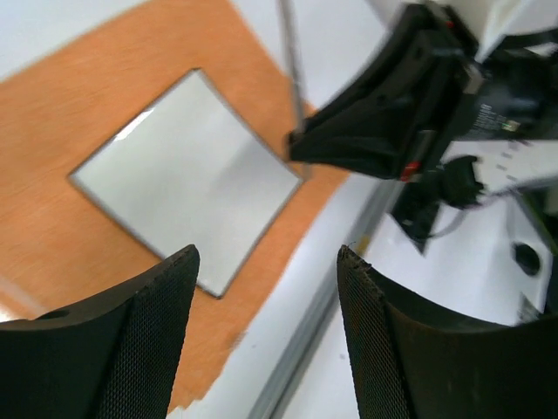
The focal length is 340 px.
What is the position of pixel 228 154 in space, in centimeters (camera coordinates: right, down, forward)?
(-6.7, -7.7, 46.0)

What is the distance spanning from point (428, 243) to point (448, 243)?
70mm

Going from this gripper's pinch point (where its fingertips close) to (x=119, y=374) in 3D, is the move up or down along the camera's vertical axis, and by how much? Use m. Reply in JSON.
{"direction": "down", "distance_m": 0.021}

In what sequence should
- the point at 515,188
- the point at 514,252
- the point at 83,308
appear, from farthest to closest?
the point at 514,252, the point at 515,188, the point at 83,308

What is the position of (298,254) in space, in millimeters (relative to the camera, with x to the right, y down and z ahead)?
(29, 62, 514)

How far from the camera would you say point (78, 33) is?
1.249 ft

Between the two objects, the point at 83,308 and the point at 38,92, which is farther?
the point at 38,92

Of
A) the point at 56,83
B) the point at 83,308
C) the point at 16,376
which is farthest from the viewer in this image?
the point at 56,83

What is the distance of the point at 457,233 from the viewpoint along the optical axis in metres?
0.746

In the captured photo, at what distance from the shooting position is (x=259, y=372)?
1.474ft

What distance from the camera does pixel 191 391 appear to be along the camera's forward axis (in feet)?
1.252

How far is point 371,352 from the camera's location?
94 mm

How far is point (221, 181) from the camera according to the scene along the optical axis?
0.448m

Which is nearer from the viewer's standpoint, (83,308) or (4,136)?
(83,308)

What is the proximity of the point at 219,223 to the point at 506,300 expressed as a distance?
0.745 meters

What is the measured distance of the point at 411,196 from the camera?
0.671 metres

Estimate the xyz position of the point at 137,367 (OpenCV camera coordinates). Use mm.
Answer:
(-37, 40, 88)

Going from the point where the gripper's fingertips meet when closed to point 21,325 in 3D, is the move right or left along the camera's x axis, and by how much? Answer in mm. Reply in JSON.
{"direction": "left", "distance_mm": 45}

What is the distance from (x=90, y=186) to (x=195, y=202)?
0.384 feet

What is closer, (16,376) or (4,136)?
(16,376)

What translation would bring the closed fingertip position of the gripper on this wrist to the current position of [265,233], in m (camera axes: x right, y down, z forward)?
(-0.013, 0.012, 0.324)

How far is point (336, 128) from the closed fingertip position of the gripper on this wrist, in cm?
13.0

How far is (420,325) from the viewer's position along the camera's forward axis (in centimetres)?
6.6

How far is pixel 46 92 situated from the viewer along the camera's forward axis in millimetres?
354

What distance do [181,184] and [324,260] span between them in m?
0.252

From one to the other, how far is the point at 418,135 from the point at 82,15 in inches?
15.74

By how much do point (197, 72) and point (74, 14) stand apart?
0.147 meters
